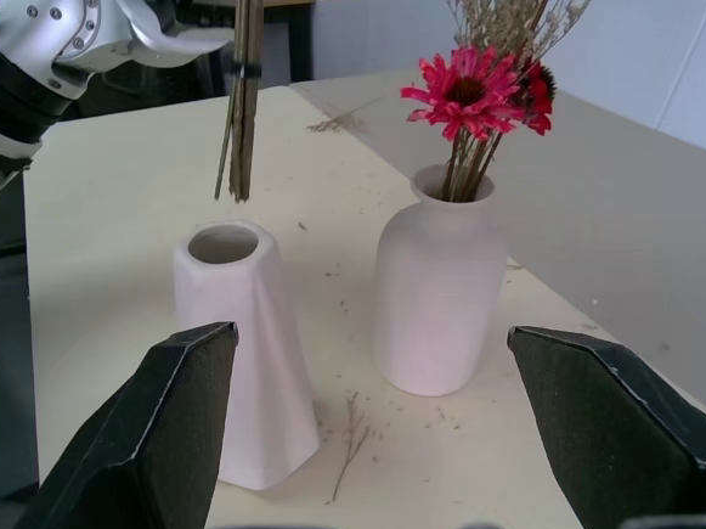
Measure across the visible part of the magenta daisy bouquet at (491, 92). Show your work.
Actual span ≈ 6.5 cm
Edges: (422, 72), (551, 111)
Apparent span = √((551 − 422)² + (111 − 72)²) = 135 px
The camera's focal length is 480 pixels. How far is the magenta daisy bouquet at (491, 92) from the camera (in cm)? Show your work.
Distance from the camera = focal length × actual span / apparent span = 480 × 6.5 / 135 = 23.1 cm
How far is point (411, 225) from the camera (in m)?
0.268
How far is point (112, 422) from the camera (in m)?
0.063
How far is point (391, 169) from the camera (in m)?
0.582
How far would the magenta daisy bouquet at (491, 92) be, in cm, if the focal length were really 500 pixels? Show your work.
Distance from the camera = focal length × actual span / apparent span = 500 × 6.5 / 135 = 24.1 cm
